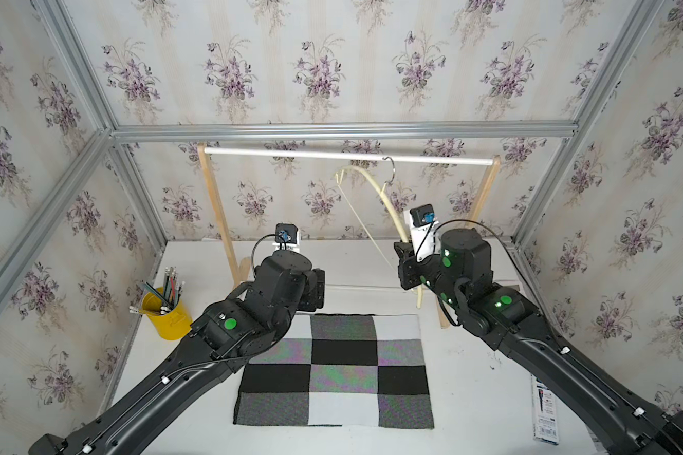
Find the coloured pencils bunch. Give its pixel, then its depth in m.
(168, 300), 0.962 m
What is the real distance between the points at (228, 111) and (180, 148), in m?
0.182
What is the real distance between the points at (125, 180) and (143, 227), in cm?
17.2
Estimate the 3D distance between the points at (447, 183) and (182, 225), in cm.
84.6
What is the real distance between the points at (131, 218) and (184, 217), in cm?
15.5
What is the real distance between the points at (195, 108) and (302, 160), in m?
0.304
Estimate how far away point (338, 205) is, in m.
1.177
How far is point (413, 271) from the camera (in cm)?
66.0
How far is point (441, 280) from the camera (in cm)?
60.2
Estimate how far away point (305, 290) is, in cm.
61.8
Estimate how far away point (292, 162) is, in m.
1.076
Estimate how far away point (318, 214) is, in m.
1.206
